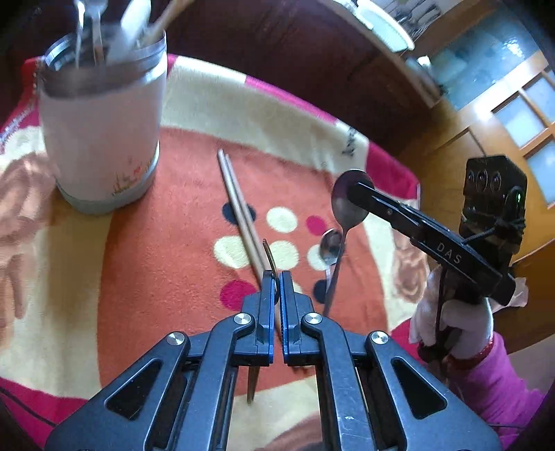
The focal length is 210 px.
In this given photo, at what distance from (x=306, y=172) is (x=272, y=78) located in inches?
30.35

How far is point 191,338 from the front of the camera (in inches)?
2.81

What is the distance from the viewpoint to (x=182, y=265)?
0.163 m

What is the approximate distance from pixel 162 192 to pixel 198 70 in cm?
15.8

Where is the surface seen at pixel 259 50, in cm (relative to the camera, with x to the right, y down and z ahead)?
(-6.3, -71.9, 65.2)

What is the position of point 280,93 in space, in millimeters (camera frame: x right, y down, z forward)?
(8, -184, 254)

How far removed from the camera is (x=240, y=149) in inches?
9.41

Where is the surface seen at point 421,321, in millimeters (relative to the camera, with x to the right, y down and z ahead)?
(145, 93, 160)

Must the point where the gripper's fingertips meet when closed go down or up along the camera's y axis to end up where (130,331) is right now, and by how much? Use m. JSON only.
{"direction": "down", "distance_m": 0.043}

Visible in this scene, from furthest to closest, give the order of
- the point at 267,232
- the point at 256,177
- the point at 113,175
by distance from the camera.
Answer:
the point at 256,177, the point at 267,232, the point at 113,175

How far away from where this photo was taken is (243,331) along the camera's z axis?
75mm

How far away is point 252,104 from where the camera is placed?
0.776 ft

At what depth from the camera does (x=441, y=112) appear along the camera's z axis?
2.577ft

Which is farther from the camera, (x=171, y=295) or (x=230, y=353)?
(x=171, y=295)

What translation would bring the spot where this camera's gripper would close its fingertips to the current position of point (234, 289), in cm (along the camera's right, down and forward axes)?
(-3.5, 1.9, 4.8)

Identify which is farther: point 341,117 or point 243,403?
point 341,117

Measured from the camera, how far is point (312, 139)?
0.947 ft

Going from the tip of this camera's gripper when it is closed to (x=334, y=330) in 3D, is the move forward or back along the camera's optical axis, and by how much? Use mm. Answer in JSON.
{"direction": "back", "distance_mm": 59}

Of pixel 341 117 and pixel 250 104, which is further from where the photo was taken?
pixel 341 117

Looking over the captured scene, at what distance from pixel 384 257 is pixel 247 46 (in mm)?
888

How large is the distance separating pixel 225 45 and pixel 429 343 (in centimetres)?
103.2

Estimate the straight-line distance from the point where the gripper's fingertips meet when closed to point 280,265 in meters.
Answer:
0.084

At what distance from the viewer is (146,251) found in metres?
0.150

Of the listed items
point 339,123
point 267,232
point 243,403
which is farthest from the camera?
point 339,123

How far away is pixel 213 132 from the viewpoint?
0.222 meters

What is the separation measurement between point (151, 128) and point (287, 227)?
17.1 centimetres

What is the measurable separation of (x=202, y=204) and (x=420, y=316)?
24.2cm
